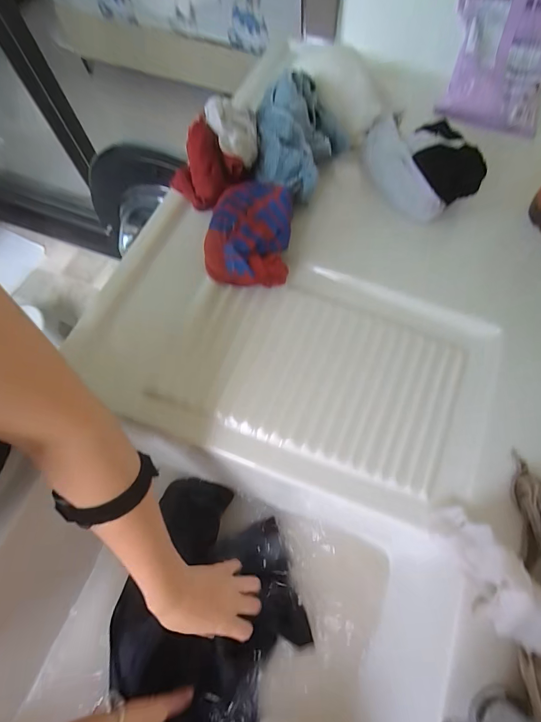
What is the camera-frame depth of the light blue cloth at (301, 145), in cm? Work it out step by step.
Opposite edges: (316, 90), (254, 177)
True size parallel to the image plane ~ 14.2 cm
Size in pixels = sqrt((316 - 254)**2 + (177 - 90)**2) = 107 px
Focal length ~ 360 px
Distance = focal length * true size / size in pixels = 360 * 14.2 / 107 = 47.8 cm
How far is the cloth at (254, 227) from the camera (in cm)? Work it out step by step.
Opposite edges: (248, 181), (248, 286)
True size parallel to the image plane ~ 12.8 cm
Size in pixels = 286 - 181 = 105 px
Distance = focal length * true size / size in pixels = 360 * 12.8 / 105 = 43.9 cm
